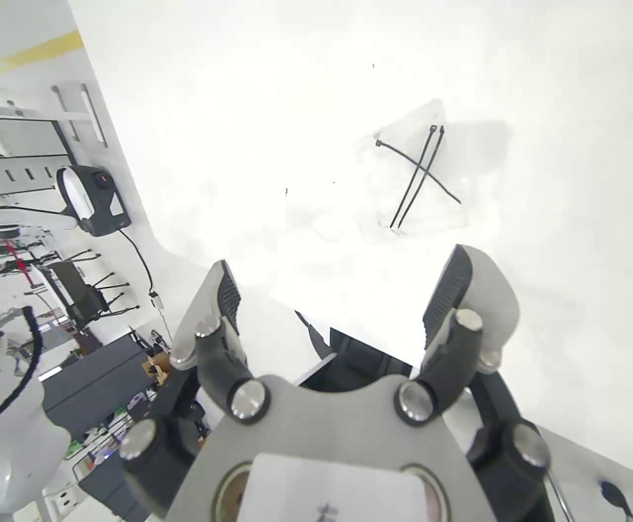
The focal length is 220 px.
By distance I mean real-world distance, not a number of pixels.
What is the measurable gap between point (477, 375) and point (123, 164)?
290.7 centimetres

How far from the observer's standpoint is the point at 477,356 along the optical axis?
2.58 inches

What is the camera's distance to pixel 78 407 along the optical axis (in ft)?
9.323

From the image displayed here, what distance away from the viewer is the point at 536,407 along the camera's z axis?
234 millimetres

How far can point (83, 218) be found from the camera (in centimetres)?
214.0

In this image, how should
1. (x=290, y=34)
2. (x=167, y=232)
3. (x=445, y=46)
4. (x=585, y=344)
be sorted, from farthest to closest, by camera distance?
(x=167, y=232), (x=290, y=34), (x=585, y=344), (x=445, y=46)

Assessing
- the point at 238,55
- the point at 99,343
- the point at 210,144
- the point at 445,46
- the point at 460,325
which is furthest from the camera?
the point at 99,343

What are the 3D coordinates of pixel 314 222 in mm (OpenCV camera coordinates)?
(-29, -29, 296)

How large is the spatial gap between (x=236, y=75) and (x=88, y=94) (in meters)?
2.785

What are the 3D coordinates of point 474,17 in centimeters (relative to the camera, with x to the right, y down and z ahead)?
(9.5, -15.7, 15.2)

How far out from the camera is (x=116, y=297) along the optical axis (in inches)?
143.65

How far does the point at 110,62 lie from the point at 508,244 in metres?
0.670

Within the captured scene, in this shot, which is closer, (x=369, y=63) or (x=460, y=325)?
(x=460, y=325)

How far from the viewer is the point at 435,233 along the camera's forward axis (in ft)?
0.723

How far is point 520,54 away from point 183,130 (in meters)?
0.432

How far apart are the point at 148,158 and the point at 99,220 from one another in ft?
8.505

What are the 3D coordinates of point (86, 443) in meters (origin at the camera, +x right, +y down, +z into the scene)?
(-3.208, 2.565, 2.795)

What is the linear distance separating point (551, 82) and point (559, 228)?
0.103 meters

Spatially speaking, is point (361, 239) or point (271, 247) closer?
point (361, 239)

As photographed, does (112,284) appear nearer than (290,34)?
No

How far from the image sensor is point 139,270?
9.423 feet

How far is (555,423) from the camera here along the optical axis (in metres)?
0.229

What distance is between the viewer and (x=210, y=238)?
1.455 ft
